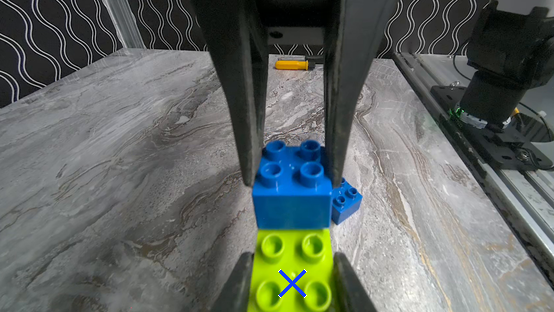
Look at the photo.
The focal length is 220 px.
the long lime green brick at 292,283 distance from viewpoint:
7.7 cm
